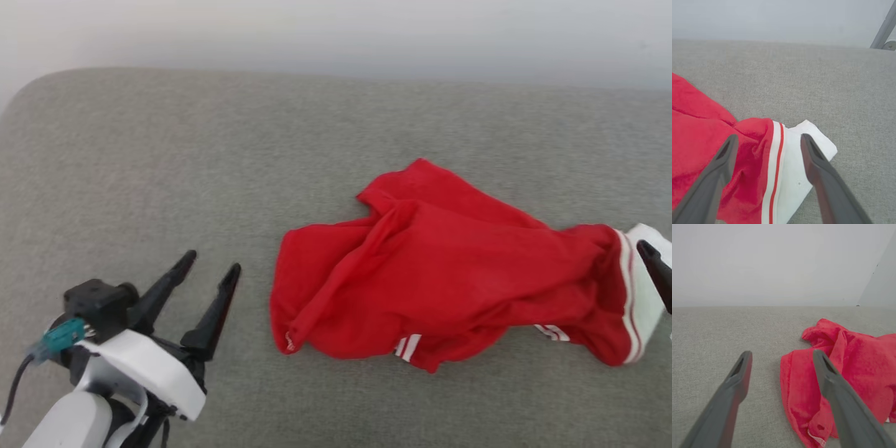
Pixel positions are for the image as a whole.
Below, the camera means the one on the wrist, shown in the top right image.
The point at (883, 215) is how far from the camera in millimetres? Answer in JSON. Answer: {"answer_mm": 187}
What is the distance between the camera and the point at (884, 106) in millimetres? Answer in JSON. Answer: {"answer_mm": 265}
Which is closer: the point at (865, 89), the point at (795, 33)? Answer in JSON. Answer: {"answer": "point at (865, 89)"}
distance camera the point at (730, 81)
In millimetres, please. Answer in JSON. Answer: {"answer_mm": 273}
